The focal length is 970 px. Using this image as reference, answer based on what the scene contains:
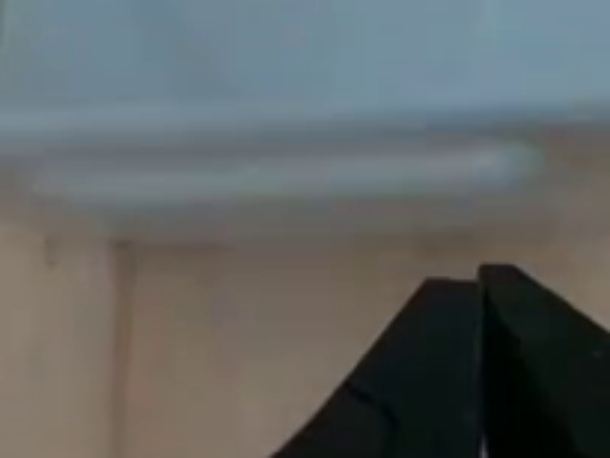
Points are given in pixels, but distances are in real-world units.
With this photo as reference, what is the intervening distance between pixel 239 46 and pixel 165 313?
0.048 meters

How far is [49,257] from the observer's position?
0.173 meters

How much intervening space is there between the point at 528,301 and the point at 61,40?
0.115 m

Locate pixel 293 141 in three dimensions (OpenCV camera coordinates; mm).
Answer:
(-1, -9, 102)

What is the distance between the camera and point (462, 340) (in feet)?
0.279

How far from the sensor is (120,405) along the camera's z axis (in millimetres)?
165

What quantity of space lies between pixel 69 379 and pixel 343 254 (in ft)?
0.164

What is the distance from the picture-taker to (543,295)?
9.6 centimetres

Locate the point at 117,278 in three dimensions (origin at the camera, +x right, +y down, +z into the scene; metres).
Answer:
(-0.032, 0.008, 0.170)

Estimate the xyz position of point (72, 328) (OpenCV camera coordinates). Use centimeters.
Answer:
(-3.9, 1.6, 17.0)

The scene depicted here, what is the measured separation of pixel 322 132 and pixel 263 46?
0.251 ft

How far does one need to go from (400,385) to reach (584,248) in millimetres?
90

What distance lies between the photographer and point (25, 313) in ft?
0.563

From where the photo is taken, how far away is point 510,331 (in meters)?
0.087

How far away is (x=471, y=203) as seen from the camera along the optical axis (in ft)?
0.467

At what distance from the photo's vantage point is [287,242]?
16.6cm

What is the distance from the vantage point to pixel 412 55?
168 mm
